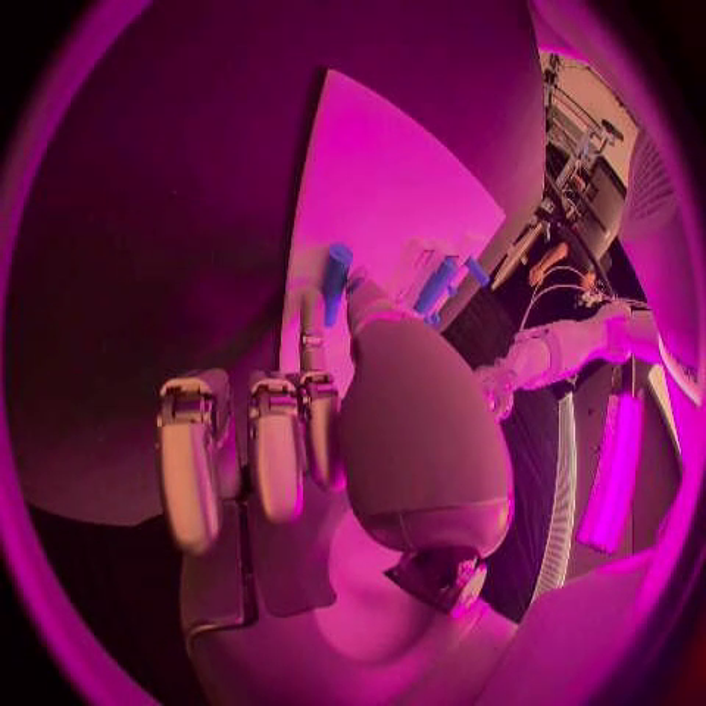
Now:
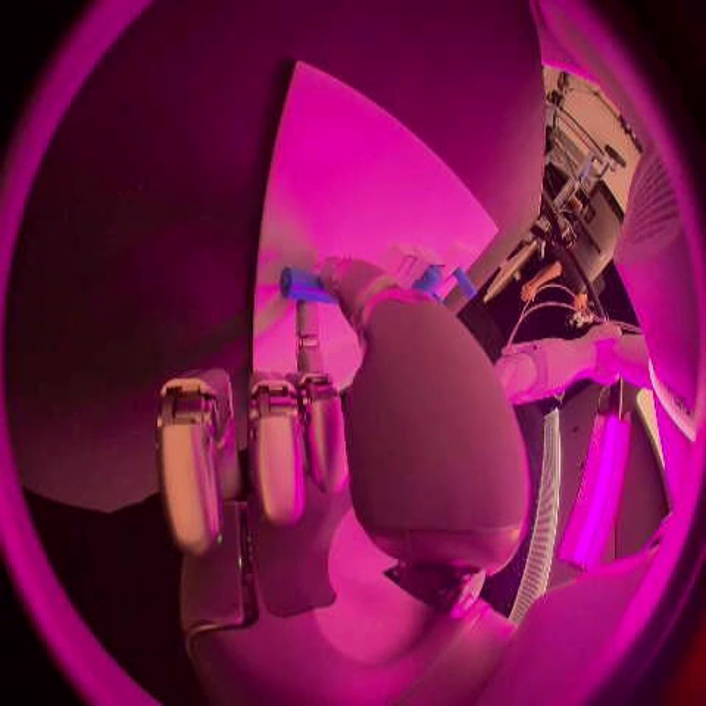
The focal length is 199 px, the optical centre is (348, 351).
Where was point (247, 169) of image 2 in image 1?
[278, 177]
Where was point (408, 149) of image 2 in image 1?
[423, 149]
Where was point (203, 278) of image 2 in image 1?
[234, 287]
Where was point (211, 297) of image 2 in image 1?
[241, 306]
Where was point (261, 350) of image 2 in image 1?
[285, 356]
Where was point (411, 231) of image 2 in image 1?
[426, 227]
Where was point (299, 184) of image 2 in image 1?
[327, 189]
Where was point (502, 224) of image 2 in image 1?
[509, 210]
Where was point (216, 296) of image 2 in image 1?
[246, 304]
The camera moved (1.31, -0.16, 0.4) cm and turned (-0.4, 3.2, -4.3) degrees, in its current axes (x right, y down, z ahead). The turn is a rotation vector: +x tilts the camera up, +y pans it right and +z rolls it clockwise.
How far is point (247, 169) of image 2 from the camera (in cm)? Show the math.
In image 1: (278, 177)
Lens distortion: too large to triangulate
Depth ≈ 6.3 cm
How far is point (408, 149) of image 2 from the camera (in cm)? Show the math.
In image 1: (423, 149)
Lens distortion: too large to triangulate
Depth ≈ 9.0 cm
